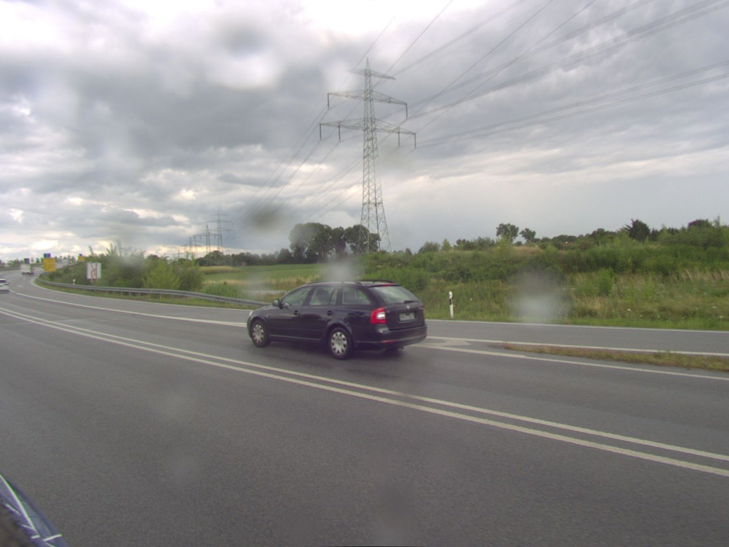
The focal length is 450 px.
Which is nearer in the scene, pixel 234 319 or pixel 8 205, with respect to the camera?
pixel 8 205

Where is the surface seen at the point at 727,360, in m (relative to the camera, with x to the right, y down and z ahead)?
(6.32, 1.47, 7.76)

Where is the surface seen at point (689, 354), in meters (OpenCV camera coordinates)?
(6.04, 1.47, 8.30)

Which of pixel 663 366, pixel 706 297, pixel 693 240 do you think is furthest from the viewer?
pixel 693 240

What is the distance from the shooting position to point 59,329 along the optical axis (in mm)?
15044

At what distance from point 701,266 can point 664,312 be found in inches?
1098

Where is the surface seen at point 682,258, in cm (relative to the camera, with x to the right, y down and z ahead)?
(3028, -140, 4246)

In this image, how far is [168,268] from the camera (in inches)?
1870

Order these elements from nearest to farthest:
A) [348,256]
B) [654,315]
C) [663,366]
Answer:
[663,366], [654,315], [348,256]

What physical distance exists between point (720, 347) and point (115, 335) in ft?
49.6

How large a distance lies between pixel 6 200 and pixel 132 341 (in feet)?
32.6

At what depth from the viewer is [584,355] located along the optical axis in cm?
851

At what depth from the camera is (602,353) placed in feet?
28.2

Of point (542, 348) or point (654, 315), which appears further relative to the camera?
point (654, 315)

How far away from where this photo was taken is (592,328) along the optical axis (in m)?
13.6

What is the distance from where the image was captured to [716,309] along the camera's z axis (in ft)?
54.4

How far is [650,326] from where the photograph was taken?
13.8m

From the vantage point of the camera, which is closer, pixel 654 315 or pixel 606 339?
pixel 606 339

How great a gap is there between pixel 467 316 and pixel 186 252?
144ft

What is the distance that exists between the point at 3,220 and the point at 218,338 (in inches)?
379

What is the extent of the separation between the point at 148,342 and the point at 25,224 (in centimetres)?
964

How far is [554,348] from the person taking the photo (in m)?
9.26

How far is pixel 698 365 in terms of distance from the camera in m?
7.33
